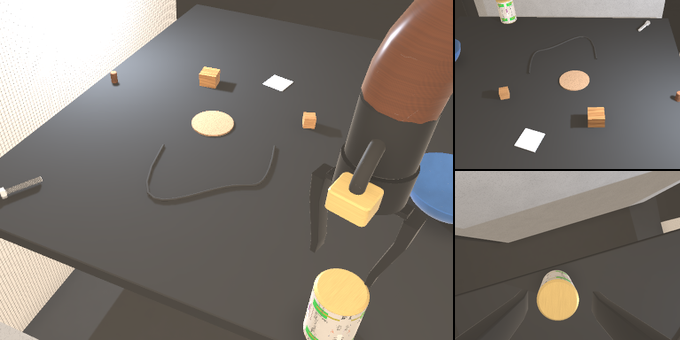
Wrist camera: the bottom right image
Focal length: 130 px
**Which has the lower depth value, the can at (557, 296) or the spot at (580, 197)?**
can at (557, 296)

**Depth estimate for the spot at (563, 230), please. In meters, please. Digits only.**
0.983

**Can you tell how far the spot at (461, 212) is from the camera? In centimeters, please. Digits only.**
29.0

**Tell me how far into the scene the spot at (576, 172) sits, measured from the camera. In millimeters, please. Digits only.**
291

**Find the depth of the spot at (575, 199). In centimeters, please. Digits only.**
47.3

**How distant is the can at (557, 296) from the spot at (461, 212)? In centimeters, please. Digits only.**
29.4

